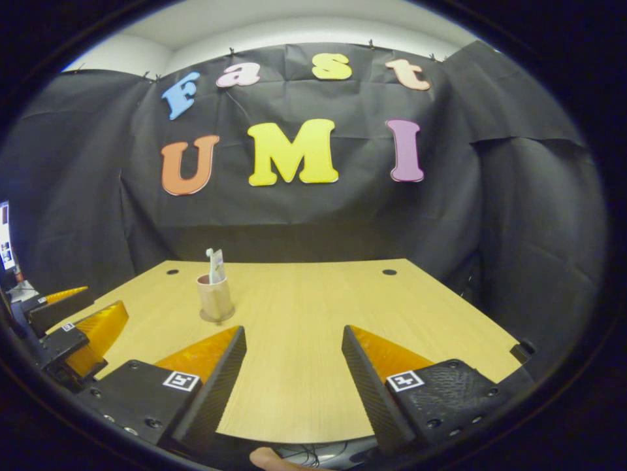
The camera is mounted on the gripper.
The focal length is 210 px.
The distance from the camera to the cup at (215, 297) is 0.40 meters.
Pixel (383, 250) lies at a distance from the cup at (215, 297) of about 0.66 meters.
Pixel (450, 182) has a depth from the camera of 0.73 meters.
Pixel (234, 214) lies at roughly 0.79 meters from the camera.
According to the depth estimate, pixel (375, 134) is 0.73 meters from the camera.
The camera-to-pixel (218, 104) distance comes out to 0.72 meters.
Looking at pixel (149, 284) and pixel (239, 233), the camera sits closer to pixel (149, 284).
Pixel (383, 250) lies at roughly 0.83 meters from the camera.
